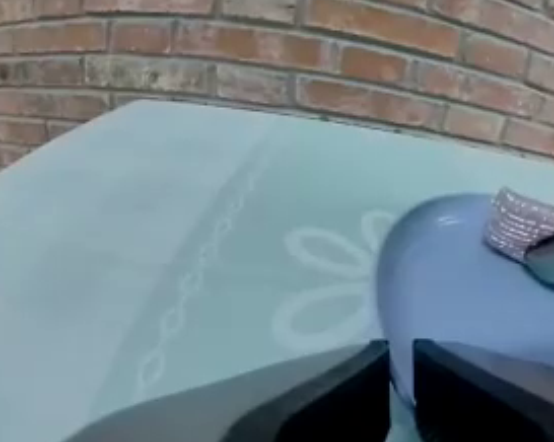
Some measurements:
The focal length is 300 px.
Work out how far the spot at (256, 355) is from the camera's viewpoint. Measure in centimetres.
about 14.3 cm
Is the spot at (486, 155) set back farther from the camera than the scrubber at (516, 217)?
yep
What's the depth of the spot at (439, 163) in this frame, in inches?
about 13.3 in
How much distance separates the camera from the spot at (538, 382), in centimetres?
about 5.7 cm
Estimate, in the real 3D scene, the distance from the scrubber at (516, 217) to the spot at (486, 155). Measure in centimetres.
about 30.6 cm
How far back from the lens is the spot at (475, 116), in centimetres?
about 39.4 cm
